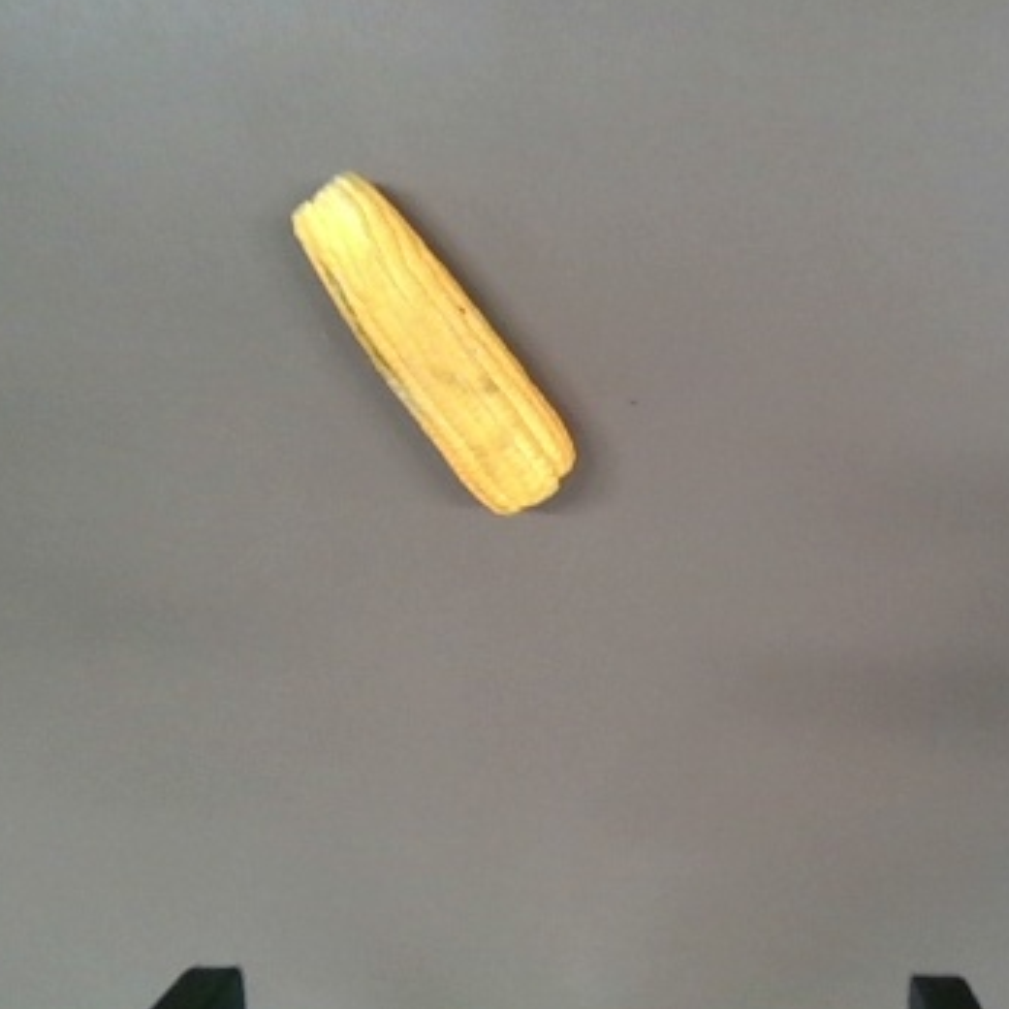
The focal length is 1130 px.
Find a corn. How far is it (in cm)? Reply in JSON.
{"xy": [431, 341], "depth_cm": 45.7}
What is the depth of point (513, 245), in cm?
48.7
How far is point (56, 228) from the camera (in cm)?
48.4
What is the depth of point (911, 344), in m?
0.502
